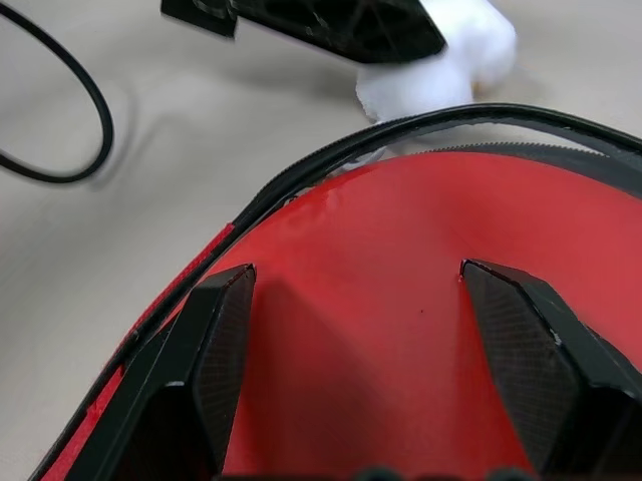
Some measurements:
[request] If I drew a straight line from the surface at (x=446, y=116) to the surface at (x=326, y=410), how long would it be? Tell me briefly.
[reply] roughly 10.7 cm
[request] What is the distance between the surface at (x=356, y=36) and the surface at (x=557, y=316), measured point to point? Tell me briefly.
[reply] It comes to 11.6 cm.
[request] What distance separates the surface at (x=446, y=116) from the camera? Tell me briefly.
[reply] Estimated at 14.1 cm.
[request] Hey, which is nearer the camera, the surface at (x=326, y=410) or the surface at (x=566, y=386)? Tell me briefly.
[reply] the surface at (x=566, y=386)
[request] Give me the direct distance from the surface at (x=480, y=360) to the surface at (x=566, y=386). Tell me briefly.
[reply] Around 3.2 cm.
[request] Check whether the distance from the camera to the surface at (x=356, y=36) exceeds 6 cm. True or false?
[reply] true
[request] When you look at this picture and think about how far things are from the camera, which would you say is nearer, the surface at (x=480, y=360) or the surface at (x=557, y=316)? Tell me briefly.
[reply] I'd say the surface at (x=557, y=316).
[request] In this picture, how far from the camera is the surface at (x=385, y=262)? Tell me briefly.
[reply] Around 10.9 cm.
